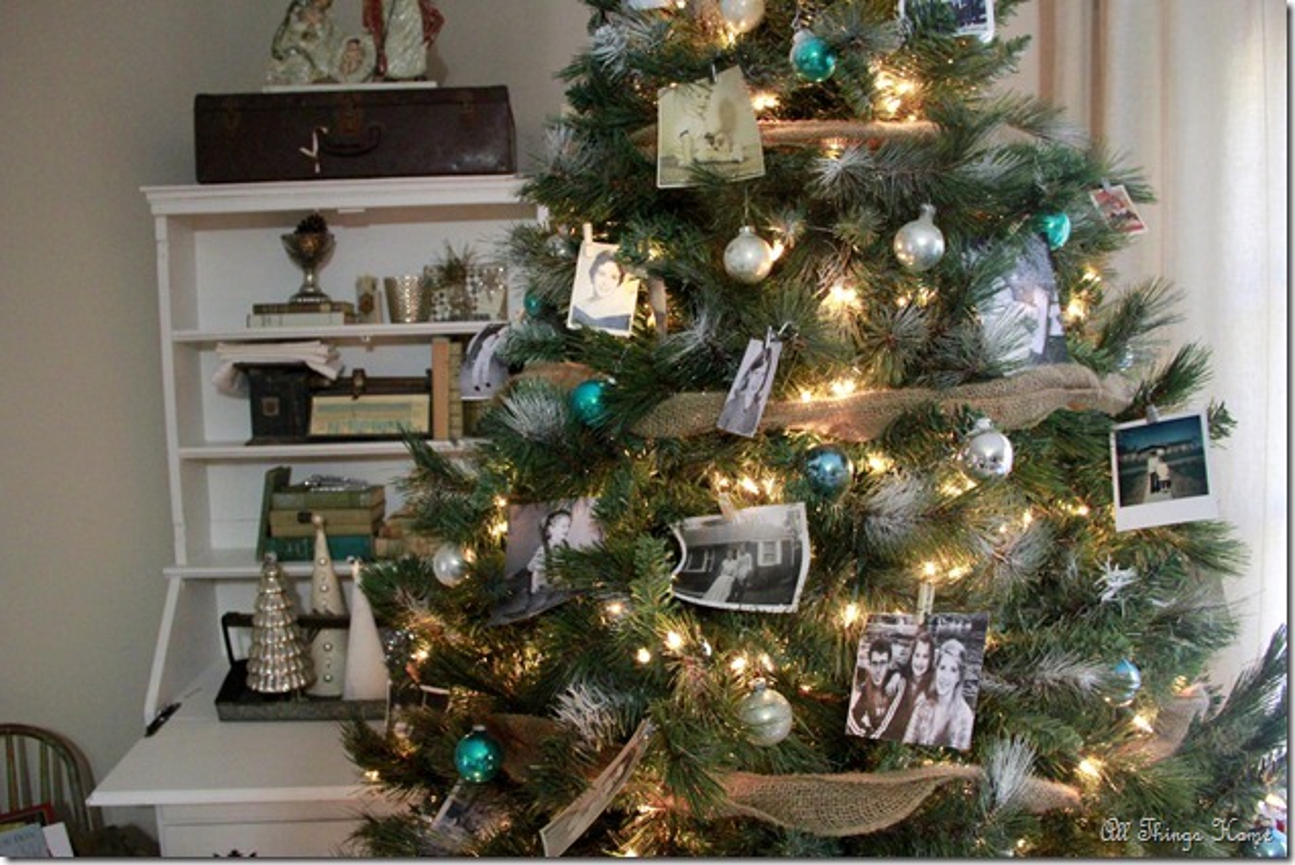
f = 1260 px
**Question:** I need to know which is nearer the camera, the vintage suitcase at <353, 135> or the black and white photograph at <919, 678>.
**Answer:** The black and white photograph.

**Question:** Need to know how long the vintage suitcase at <353, 135> is before moving on. No need to be exact.
**Answer:** 0.5 m.

**Question:** Estimate the physical length of the white matte ornament at <326, 636> from the picture. No need to be exact.
**Answer:** 0.3 m.

**Question:** For the black and white photograph at <919, 678>, is its width over 0.1 m? (Y/N)
**Answer:** Y.

**Question:** Whats the length of the green book at <326, 497>
No need to be exact.
**Answer:** 0.2 m.

**Question:** How far does the silver glass ornament at <275, 638> extend at its longest? No need to be exact.
**Answer:** 0.2 m.

